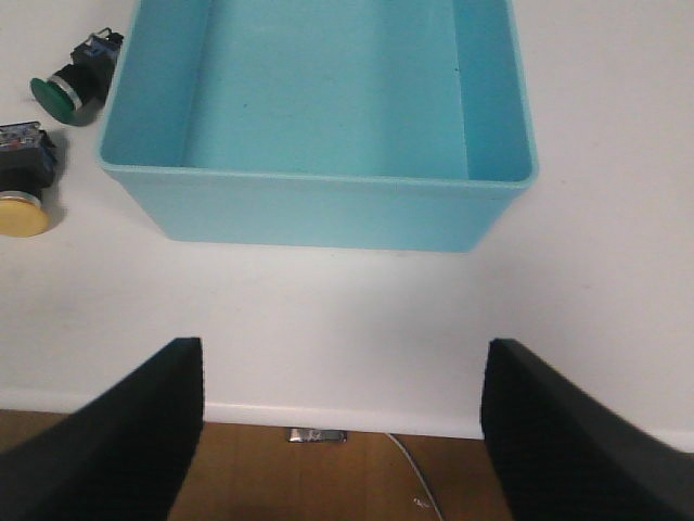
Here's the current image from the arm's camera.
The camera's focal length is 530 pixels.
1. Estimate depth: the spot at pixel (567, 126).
About 43.1 cm
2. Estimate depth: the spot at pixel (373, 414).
About 33.1 cm
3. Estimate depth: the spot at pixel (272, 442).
About 108.4 cm
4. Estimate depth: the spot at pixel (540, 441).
About 9.0 cm
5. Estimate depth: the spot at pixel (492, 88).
About 35.9 cm
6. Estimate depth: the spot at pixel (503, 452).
About 10.6 cm
